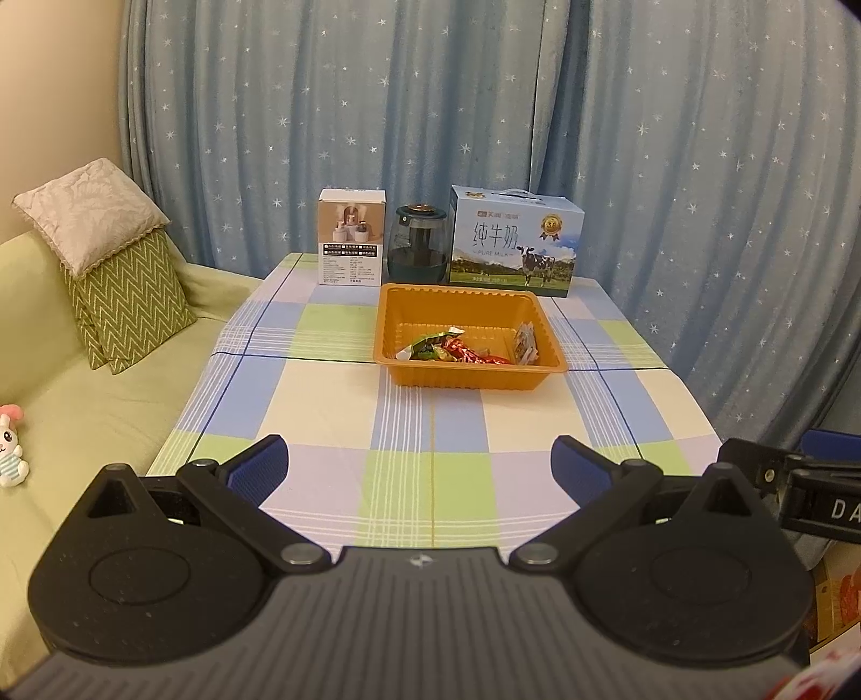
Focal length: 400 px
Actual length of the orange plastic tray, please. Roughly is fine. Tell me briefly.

About 28 cm.

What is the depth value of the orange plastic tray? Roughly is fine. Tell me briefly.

Looks like 69 cm.

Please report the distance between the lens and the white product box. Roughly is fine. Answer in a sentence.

The depth is 79 cm.

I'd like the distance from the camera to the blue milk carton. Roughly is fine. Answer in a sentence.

The blue milk carton sits about 80 cm away.

